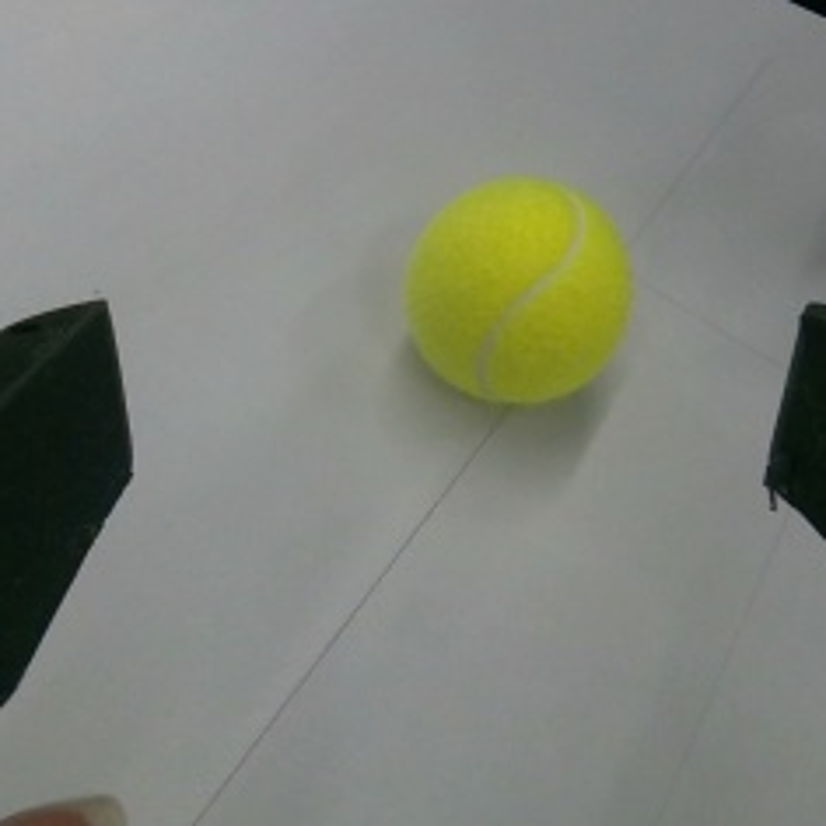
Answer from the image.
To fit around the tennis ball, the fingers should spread 6.3 centimetres.
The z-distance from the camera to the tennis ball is 20.0 centimetres.
